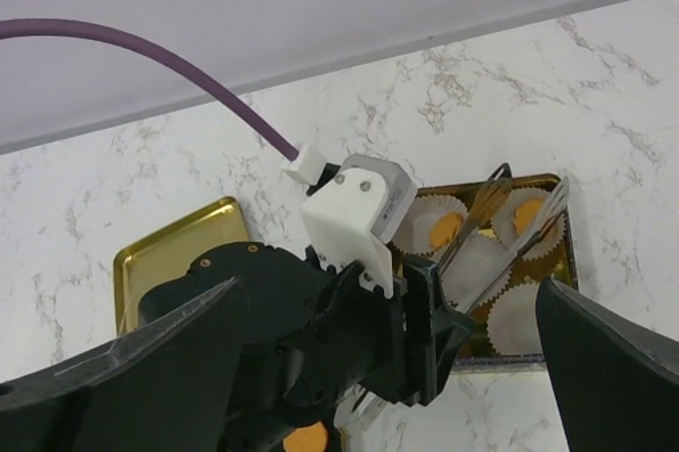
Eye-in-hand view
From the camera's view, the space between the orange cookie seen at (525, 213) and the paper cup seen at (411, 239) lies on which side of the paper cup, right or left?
Right.

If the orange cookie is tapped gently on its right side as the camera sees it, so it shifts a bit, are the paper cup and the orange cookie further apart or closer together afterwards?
Closer together.

